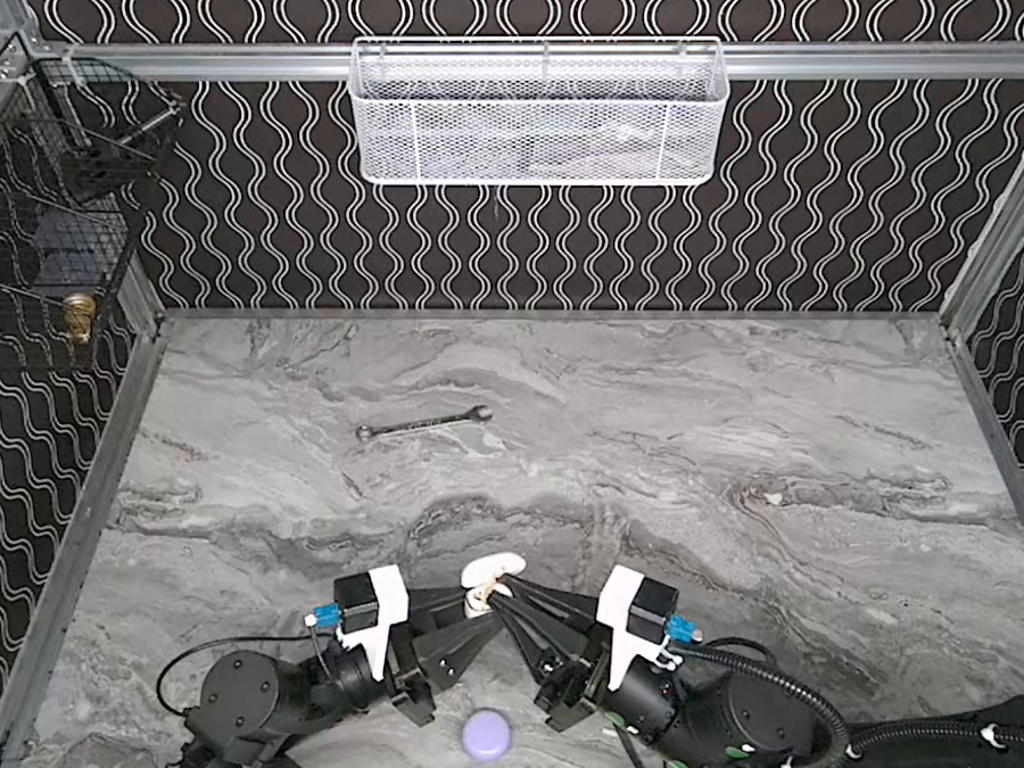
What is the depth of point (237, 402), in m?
1.143
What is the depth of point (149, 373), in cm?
118.5
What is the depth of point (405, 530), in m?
1.010
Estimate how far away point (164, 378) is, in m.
1.160
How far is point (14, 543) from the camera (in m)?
0.949
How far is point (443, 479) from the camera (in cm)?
105.4
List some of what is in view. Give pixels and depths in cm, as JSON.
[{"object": "steel combination wrench", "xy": [473, 410], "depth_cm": 112.2}, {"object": "purple round charging case", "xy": [487, 732], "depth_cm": 85.3}]
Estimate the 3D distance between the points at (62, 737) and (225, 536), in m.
0.262
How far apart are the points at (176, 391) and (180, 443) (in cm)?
9.1
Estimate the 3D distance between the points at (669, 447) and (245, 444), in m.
0.550
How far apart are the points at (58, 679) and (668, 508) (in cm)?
70.7
